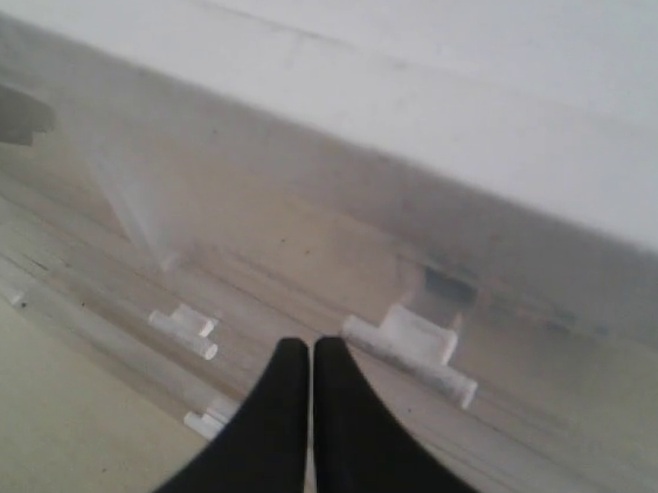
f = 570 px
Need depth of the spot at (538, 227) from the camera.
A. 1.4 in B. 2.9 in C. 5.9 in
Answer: B
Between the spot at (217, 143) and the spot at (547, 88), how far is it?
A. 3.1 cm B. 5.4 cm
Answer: B
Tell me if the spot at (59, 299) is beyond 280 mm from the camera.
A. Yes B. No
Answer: A
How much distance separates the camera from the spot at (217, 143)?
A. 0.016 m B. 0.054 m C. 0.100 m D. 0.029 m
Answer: C
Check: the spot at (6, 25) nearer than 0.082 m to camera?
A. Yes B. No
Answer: B
